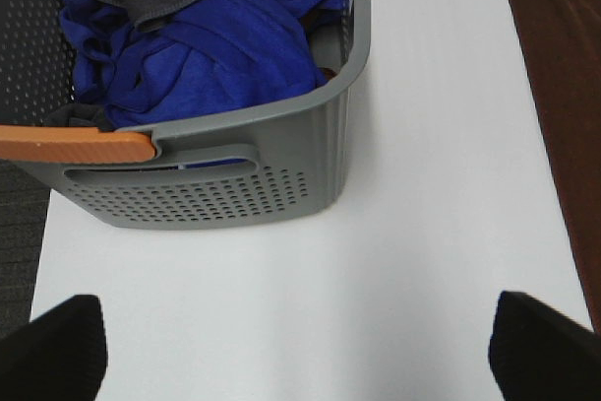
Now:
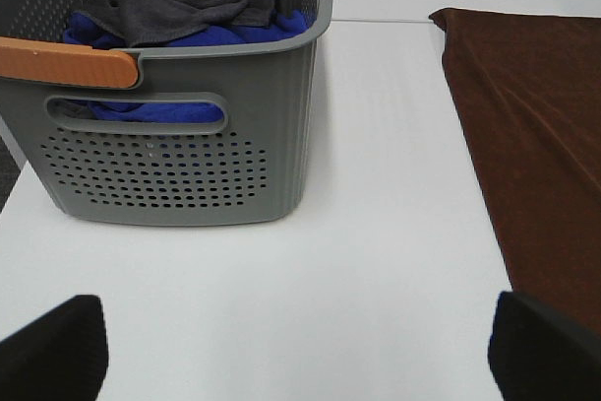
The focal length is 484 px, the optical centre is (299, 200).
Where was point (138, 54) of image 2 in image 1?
[150, 132]
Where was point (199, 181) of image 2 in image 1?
[236, 201]
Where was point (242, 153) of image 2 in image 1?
[279, 178]
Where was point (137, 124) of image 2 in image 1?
[162, 175]
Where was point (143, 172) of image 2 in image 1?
[177, 201]
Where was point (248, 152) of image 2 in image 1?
[285, 176]
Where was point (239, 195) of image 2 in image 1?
[280, 204]
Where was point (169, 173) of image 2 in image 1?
[204, 200]
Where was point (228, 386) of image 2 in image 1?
[291, 398]
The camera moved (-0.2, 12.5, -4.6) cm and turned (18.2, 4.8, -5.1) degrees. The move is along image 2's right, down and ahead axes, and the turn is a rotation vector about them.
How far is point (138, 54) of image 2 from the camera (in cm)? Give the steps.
Same point in image 1: (150, 132)
Lens distortion: small
Corrected for the turn = (150, 132) rotated by (-18.2, -4.8, 5.1) degrees = (104, 272)
Disparity in y = 272 - 54 = 218 px
Pixels from centre = 272 - 200 = 72 px
Depth = (focal length * move down - pixels from centre * move ahead) / disparity = (484 * 12.5 - 72 * (-4.6)) / 218 = (6050 - (-331.2)) / 218 = 6381.2 / 218 = 29.3 cm
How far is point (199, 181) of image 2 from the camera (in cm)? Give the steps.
Same point in image 1: (236, 201)
Lens distortion: small
Corrected for the turn = (236, 201) rotated by (-18.2, -4.8, 5.1) degrees = (183, 353)
Disparity in y = 353 - 181 = 172 px
Pixels from centre = 353 - 200 = 153 px
Depth = (focal length * move down - pixels from centre * move ahead) / disparity = (484 * 12.5 - 153 * (-4.6)) / 172 = (6050 - (-703.8)) / 172 = 6753.8 / 172 = 39.3 cm
